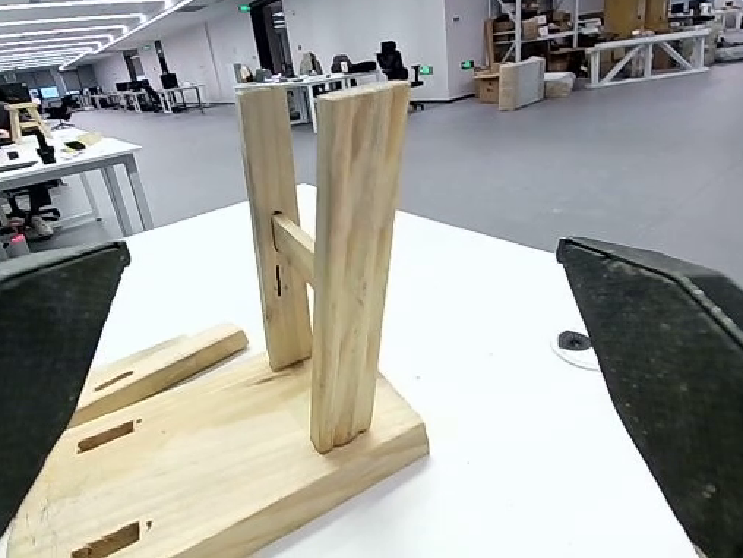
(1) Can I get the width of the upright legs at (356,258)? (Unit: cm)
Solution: approx. 3.9 cm
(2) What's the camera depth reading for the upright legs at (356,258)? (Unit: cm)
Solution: approx. 21.6 cm
